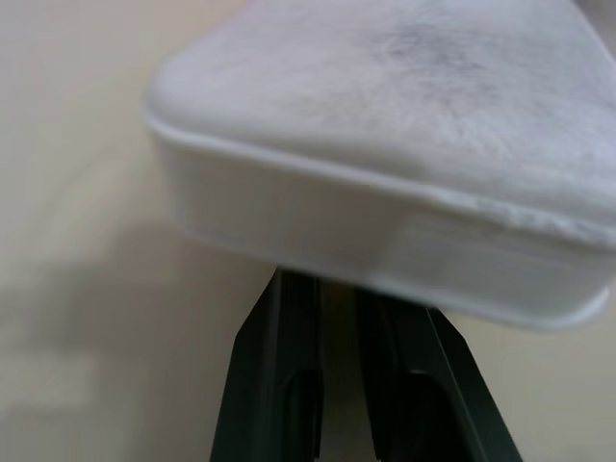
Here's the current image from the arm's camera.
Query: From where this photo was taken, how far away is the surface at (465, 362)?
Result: Maybe 6.3 centimeters.
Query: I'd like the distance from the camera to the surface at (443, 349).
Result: It's 6.2 centimeters away.
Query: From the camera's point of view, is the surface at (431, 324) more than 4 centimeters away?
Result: Yes.
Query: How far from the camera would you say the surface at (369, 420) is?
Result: Roughly 7.0 centimeters from the viewpoint.
